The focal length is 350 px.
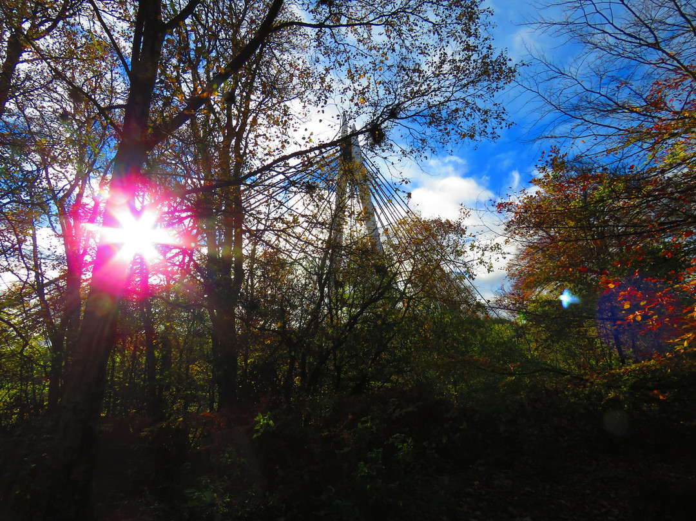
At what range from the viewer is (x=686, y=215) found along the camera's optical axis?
3592 millimetres

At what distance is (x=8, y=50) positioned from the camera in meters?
5.29

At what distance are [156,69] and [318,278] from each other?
3.95 meters

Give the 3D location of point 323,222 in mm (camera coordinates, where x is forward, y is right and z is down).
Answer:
(5352, -384, -584)

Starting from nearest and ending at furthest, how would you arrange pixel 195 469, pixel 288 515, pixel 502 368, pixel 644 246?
pixel 288 515
pixel 195 469
pixel 644 246
pixel 502 368

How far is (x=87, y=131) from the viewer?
20.0ft

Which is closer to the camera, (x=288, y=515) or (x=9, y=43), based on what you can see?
(x=288, y=515)

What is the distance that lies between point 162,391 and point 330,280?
364cm

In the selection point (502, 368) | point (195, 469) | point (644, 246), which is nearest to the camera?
point (195, 469)

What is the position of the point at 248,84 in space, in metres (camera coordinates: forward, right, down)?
(5.02, -1.45, -2.55)

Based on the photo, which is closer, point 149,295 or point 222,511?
point 222,511

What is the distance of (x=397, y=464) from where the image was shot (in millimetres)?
4246

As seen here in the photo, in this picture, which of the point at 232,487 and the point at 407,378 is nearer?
the point at 232,487

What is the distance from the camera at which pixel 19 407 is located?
6.70 m

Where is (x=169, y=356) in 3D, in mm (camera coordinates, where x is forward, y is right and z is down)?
(7207, -3730, 2009)

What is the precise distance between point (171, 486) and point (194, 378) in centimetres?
337

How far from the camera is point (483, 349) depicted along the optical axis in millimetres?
10625

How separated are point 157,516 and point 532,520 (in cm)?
357

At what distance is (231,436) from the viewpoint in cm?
441

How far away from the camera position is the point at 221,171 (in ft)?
17.4

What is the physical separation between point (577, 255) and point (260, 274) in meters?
6.86

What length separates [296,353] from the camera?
6.33 meters

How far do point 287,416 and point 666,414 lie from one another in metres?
5.71
